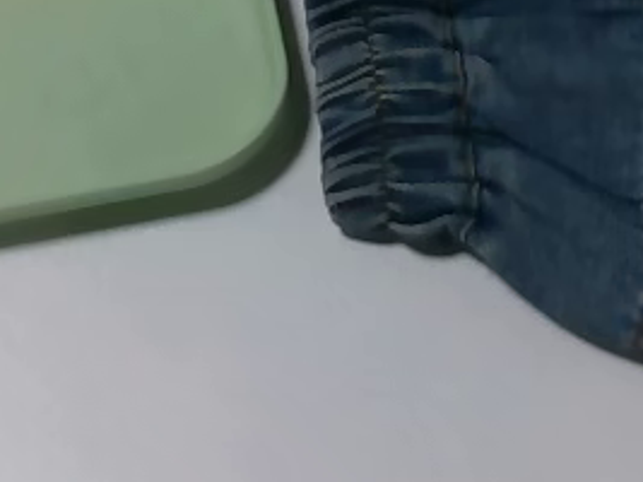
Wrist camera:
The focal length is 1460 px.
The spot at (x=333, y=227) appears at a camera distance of 15.6 in.
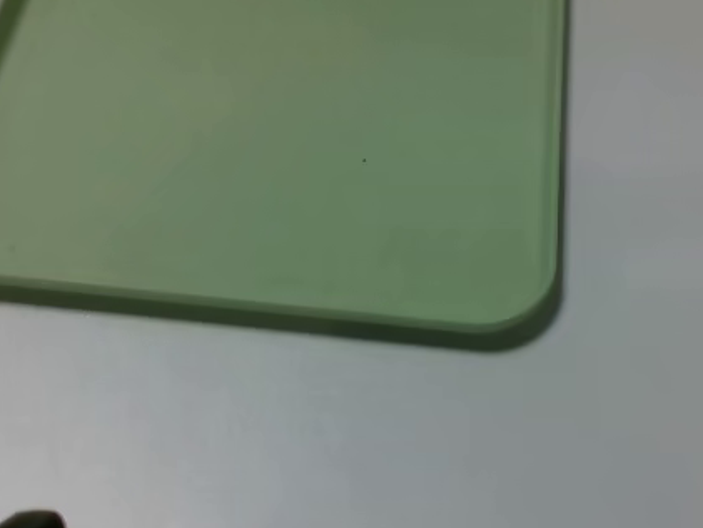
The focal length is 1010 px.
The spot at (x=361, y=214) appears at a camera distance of 17.0 in.
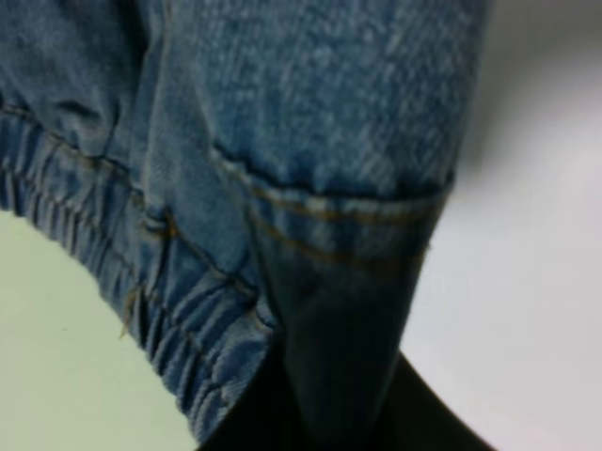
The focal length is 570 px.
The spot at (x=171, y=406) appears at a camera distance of 11.1 in.
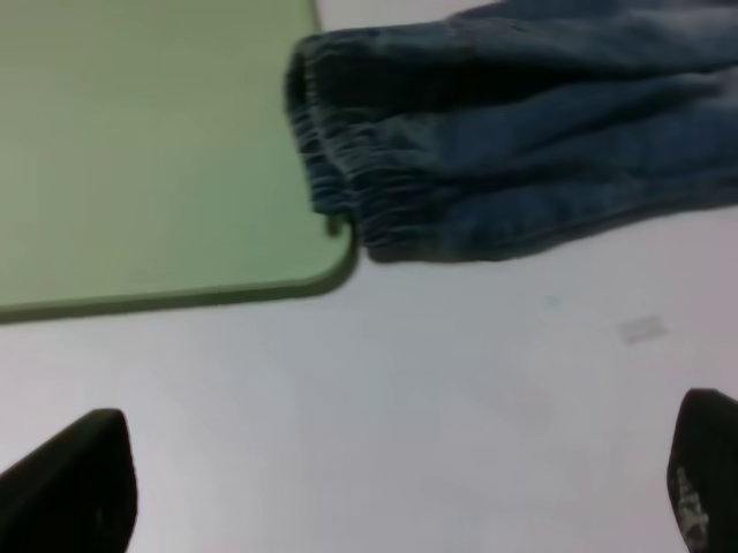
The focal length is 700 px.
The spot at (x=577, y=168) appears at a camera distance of 17.0 in.
